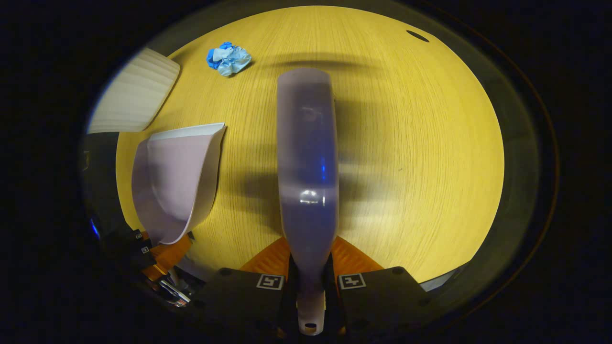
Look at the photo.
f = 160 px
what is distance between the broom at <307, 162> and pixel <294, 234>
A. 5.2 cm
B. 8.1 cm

A. 5.2 cm

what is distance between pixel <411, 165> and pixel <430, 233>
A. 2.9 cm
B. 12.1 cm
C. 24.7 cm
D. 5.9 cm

B. 12.1 cm

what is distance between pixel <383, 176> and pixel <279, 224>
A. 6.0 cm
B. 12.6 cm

B. 12.6 cm

